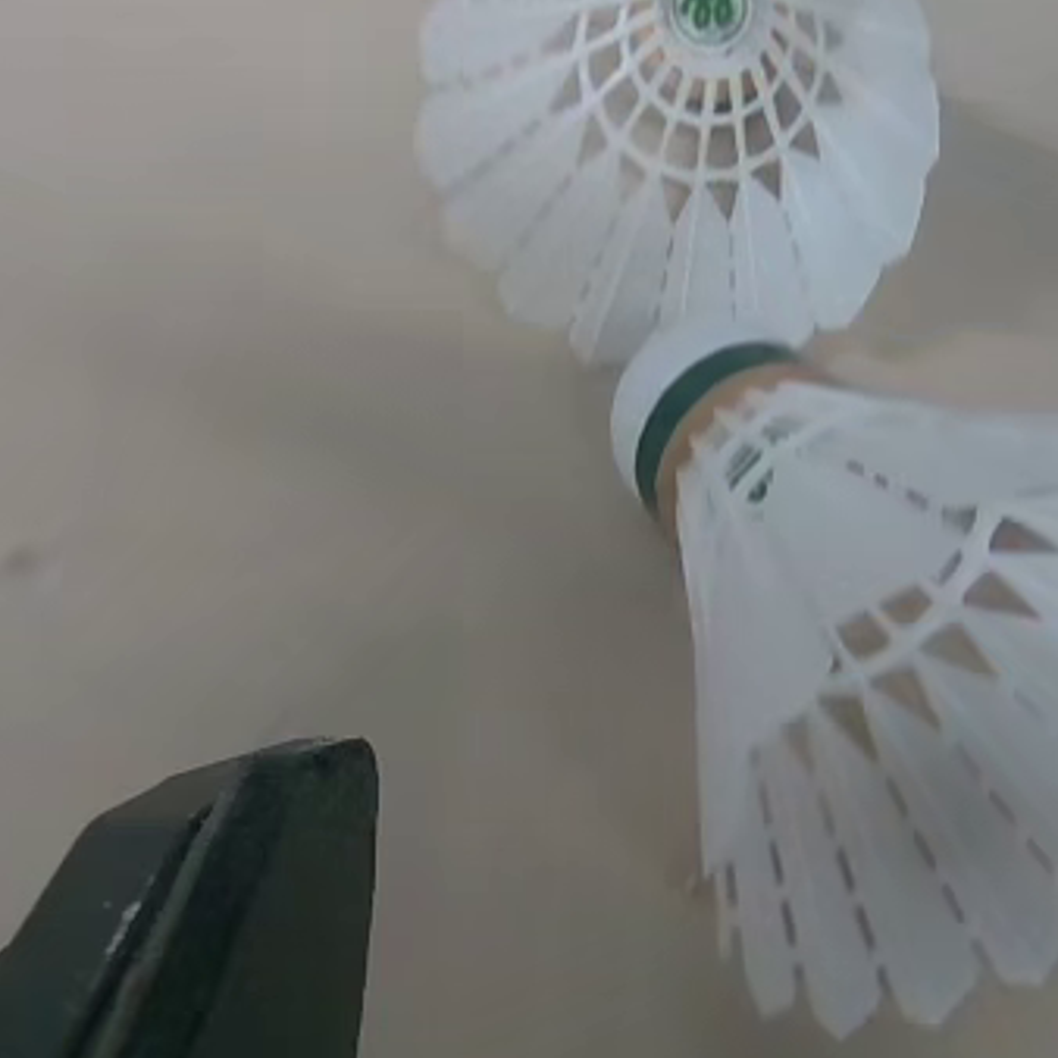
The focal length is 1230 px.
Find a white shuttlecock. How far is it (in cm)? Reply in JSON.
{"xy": [680, 120], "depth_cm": 17.8}
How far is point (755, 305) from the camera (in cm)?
17.3
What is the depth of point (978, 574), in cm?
13.3
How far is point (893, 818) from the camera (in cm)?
12.2
